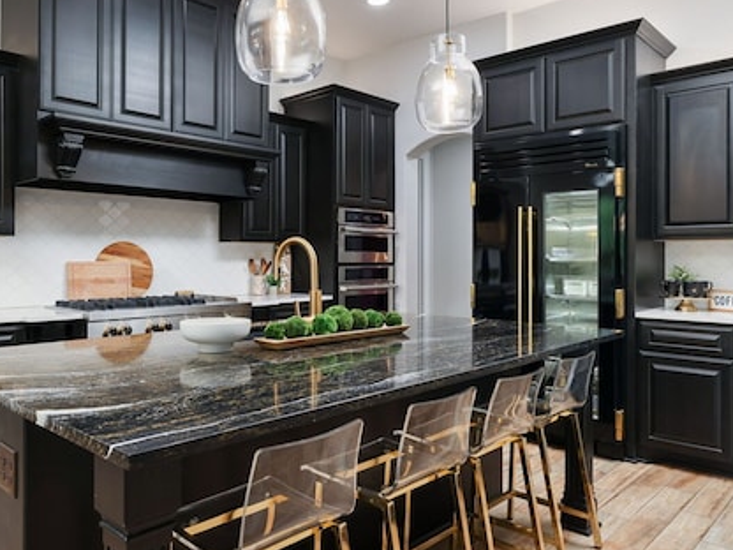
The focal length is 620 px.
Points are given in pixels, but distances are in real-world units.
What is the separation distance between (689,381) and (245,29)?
10.7 feet

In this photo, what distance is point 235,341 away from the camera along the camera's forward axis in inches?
86.8

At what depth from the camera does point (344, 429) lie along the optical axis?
63.2 inches

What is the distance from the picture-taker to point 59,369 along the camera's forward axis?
1.77 meters

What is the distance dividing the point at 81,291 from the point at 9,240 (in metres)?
0.56

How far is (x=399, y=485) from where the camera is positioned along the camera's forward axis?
1885 millimetres

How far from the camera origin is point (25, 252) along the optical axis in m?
3.88

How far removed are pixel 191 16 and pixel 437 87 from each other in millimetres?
2092

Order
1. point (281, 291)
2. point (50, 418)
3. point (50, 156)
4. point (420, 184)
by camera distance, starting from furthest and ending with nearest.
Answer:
1. point (420, 184)
2. point (281, 291)
3. point (50, 156)
4. point (50, 418)

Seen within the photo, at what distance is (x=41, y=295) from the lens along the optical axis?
395 cm

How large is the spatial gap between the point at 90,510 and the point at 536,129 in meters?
3.76

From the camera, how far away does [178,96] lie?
4012 millimetres

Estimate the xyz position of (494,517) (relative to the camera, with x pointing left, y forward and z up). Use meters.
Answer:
(-0.60, 3.06, -1.15)

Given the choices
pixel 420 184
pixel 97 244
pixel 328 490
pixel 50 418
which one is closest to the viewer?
pixel 50 418

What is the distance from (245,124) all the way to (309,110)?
45.1 inches

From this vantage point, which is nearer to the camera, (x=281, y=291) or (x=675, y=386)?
(x=675, y=386)

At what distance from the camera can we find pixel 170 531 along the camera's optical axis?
131 centimetres

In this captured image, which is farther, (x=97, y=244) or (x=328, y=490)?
(x=97, y=244)

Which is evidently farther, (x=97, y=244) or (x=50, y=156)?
(x=97, y=244)

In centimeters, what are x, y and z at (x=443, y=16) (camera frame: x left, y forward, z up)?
(-64, 528, 220)

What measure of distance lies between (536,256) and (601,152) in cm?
81

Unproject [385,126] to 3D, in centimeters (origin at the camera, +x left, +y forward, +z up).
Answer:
(-17, 584, 140)

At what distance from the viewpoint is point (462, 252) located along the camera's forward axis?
677cm
